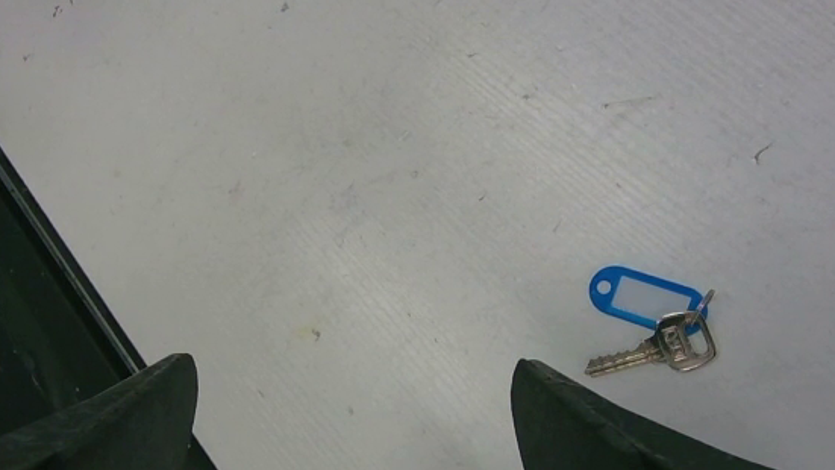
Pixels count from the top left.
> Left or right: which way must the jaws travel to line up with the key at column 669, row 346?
Right
